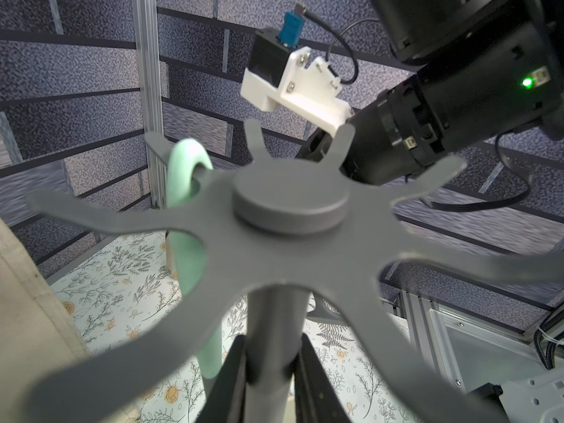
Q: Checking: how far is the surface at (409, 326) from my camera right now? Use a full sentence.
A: From the lens, the surface at (409, 326) is about 55.1 cm away.
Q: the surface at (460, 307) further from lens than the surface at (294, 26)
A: yes
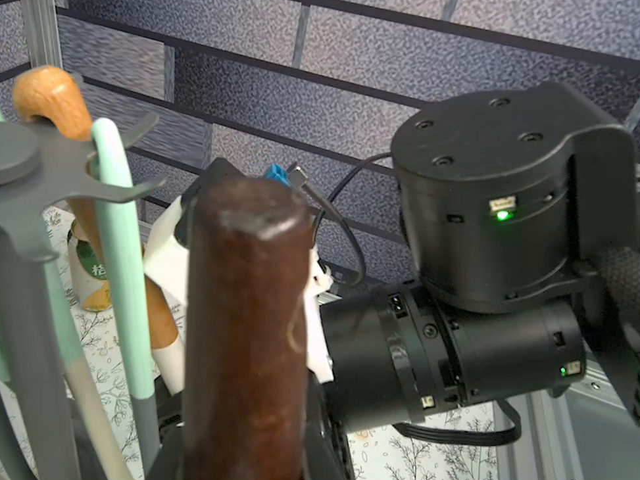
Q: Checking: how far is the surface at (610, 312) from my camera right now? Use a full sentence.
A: From the lens, the surface at (610, 312) is about 19.5 cm away.
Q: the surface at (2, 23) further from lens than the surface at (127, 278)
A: yes
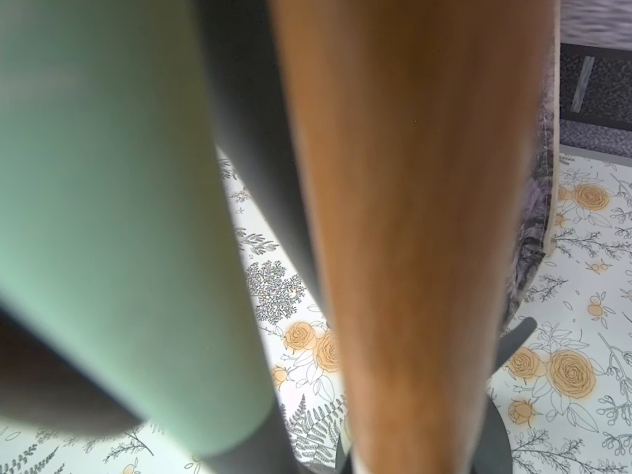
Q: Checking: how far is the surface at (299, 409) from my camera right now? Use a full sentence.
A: From the lens, the surface at (299, 409) is about 35.5 cm away.
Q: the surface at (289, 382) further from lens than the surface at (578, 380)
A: yes
